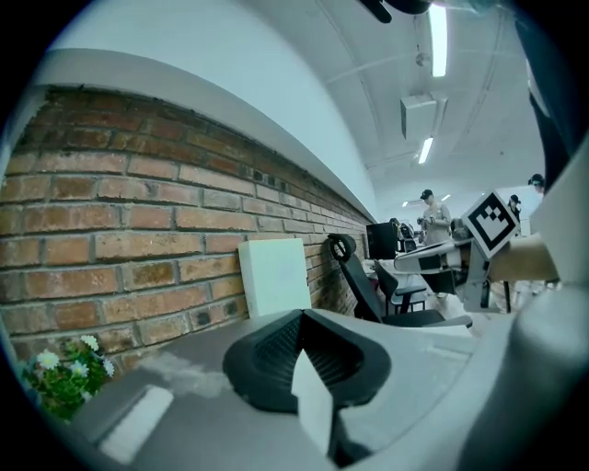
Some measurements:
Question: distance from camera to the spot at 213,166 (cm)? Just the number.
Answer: 32.8

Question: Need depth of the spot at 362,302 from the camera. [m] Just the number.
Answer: 0.547

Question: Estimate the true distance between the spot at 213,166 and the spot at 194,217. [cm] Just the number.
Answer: 16.0

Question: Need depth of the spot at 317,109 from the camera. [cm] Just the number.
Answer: 67.4

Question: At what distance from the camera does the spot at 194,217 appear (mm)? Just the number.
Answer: 284

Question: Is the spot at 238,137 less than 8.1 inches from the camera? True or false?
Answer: false

